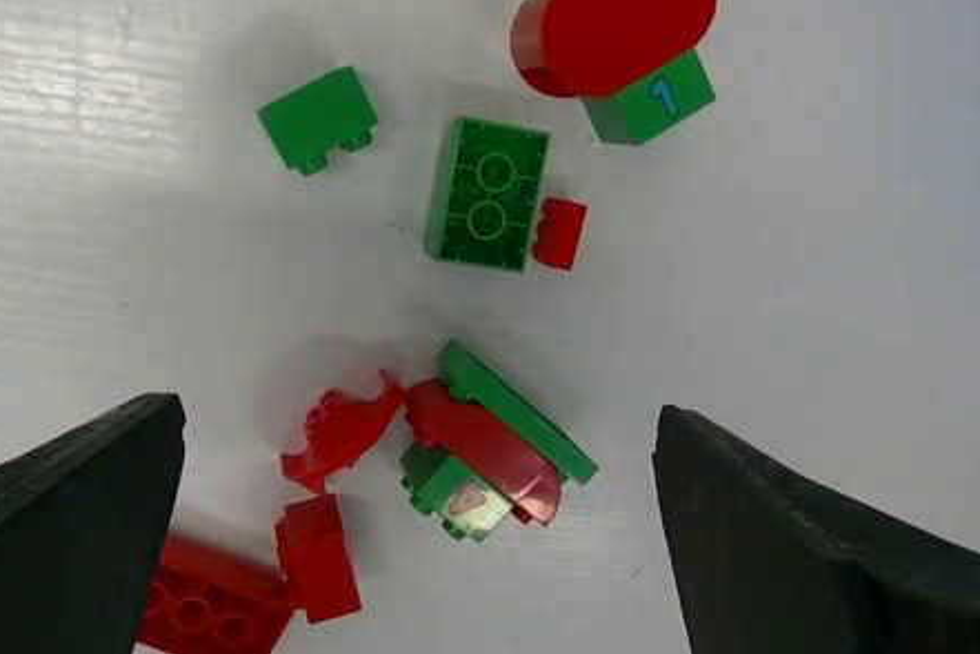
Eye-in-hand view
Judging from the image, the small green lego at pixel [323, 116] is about 0.031 metres long.
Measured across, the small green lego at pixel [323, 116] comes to 0.021 metres.
